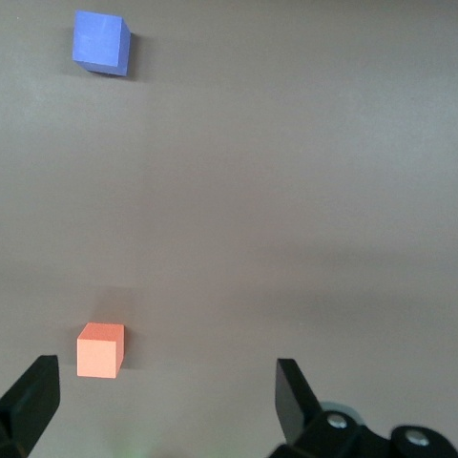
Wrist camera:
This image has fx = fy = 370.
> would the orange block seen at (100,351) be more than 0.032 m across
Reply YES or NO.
YES
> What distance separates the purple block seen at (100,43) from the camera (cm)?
The camera is 47.1 cm from the purple block seen at (100,43).
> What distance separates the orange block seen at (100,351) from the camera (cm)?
Somewhere near 56.0 cm.
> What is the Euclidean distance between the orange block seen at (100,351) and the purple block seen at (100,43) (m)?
That's roughly 0.434 m.
